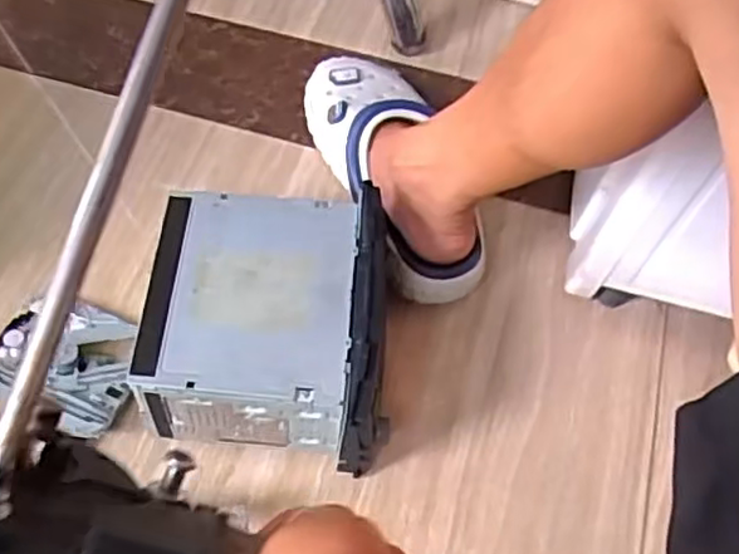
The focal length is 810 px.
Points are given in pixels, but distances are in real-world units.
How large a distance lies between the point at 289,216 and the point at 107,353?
19.4 cm

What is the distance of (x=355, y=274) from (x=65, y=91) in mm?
399

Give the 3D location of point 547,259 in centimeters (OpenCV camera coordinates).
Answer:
(16.5, -1.5, 79.4)

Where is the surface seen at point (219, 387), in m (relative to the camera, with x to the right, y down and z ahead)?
(-0.105, 0.078, 0.555)

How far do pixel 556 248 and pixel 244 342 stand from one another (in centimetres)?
34.8

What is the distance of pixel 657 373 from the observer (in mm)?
746

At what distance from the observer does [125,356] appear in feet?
2.164

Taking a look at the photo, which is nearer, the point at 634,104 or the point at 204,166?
the point at 634,104

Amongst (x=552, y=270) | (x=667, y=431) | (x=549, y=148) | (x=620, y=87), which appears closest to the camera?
(x=620, y=87)

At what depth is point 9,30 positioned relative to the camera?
2.736 feet

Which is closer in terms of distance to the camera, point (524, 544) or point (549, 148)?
point (549, 148)

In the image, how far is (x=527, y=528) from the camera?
25.30 inches

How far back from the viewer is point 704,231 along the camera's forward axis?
66.3 centimetres

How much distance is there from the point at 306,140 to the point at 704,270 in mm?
377

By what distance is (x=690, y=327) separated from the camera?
761 millimetres

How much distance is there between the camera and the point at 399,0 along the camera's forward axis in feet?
2.698

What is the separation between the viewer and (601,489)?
669 millimetres

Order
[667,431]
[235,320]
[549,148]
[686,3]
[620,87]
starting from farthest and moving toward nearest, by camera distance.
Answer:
1. [667,431]
2. [235,320]
3. [549,148]
4. [620,87]
5. [686,3]

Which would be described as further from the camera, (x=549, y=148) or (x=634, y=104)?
(x=549, y=148)

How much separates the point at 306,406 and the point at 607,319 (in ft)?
1.102

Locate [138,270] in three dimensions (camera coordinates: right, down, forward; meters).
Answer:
(-0.212, -0.006, 0.726)

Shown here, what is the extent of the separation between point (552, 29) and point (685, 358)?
1.277ft

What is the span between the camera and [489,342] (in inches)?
28.91
